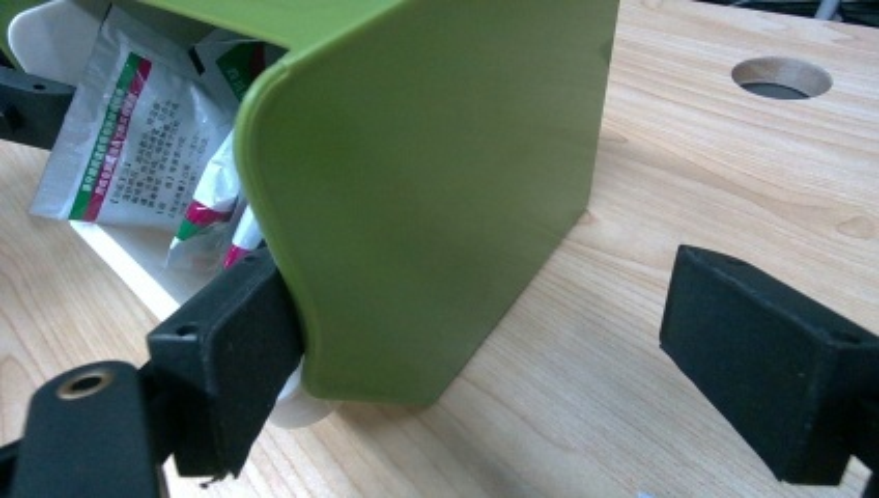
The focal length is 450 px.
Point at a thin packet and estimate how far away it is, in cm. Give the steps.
Pixel: (144, 129)
Opposite edges: (108, 223), (179, 46)
Apparent span = sqrt((179 - 108)^2 + (223 - 46)^2) = 191 px
Real span ≈ 6.7 cm
Distance from the camera = focal length * real span / apparent span = 450 * 6.7 / 191 = 15.8 cm
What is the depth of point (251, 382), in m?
0.069
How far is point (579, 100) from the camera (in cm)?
15.1
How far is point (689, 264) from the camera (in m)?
0.089
